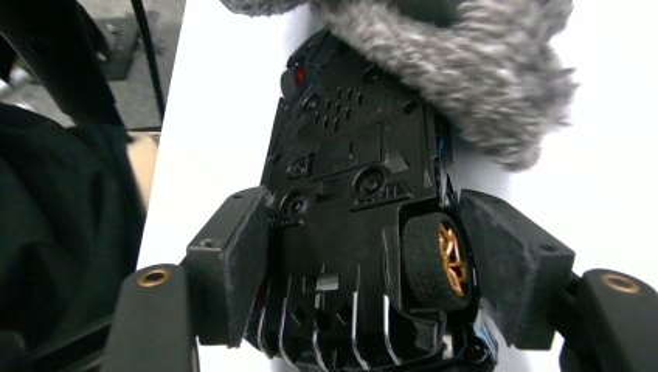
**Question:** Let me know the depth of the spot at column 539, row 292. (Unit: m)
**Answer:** Depth: 0.062 m.

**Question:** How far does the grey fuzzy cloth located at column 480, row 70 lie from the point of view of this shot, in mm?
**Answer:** I'd estimate 91 mm.

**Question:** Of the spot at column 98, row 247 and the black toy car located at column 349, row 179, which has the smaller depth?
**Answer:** The black toy car located at column 349, row 179 is closer to the camera.

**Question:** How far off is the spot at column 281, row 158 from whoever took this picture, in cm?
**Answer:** Roughly 11.1 cm.

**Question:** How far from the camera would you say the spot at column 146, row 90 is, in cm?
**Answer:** Around 109.3 cm.

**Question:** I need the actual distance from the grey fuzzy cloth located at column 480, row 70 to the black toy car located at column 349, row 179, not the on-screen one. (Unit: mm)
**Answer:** Around 46 mm, point to point.

